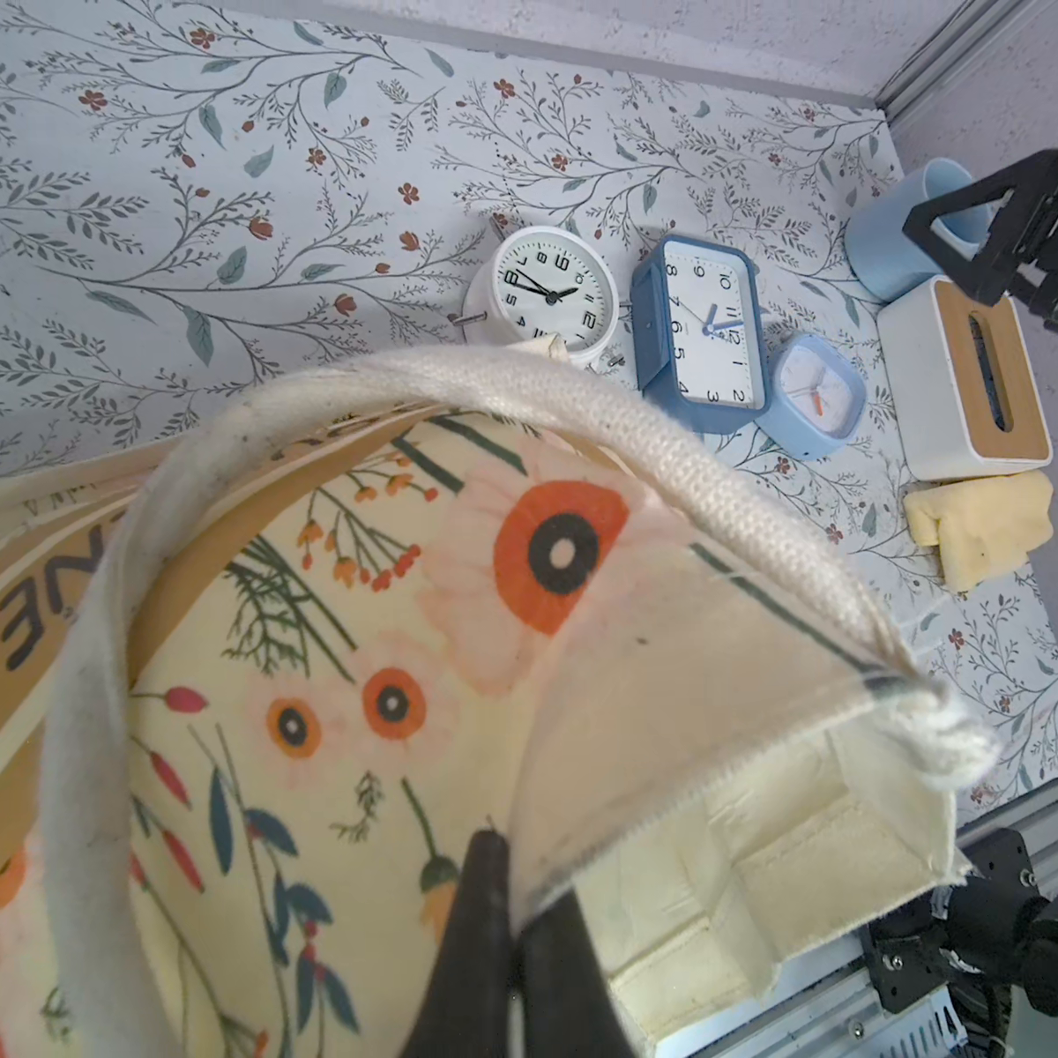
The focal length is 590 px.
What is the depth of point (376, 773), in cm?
14.0
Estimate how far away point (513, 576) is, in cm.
15.0
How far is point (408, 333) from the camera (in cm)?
42.5
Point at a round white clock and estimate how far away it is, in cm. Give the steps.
Pixel: (541, 288)
Edge pixels: (476, 275), (616, 307)
Apparent size = sqrt((616 - 476)^2 + (307 - 275)^2) = 144 px
Physical size ≈ 10.3 cm
Depth = focal length * physical size / apparent size = 590 * 10.3 / 144 = 42.2 cm
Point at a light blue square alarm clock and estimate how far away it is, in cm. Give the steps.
Pixel: (712, 376)
Edge pixels: (639, 267), (822, 456)
Apparent size = sqrt((822 - 639)^2 + (456 - 267)^2) = 263 px
Physical size ≈ 22.3 cm
Depth = focal length * physical size / apparent size = 590 * 22.3 / 263 = 50.0 cm
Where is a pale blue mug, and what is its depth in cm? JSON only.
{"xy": [889, 262], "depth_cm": 57.4}
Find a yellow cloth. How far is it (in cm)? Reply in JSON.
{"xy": [982, 519], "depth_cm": 57.0}
